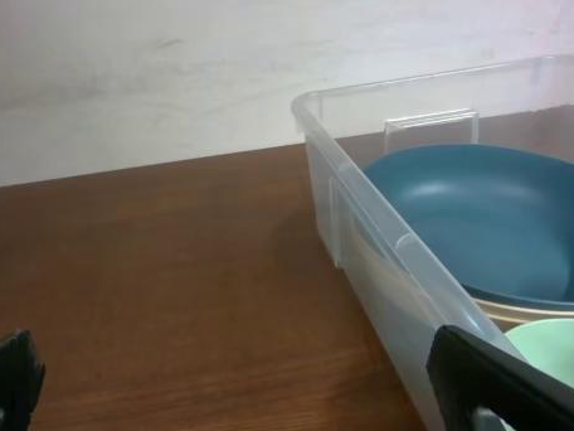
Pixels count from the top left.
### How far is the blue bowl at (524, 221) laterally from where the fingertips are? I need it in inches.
right by 9.7 in

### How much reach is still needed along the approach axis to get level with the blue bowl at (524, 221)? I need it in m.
0.237 m

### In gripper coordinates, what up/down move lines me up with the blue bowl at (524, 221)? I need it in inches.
down by 3.7 in

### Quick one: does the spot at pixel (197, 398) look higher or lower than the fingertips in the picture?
lower

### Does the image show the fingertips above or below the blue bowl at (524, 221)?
below

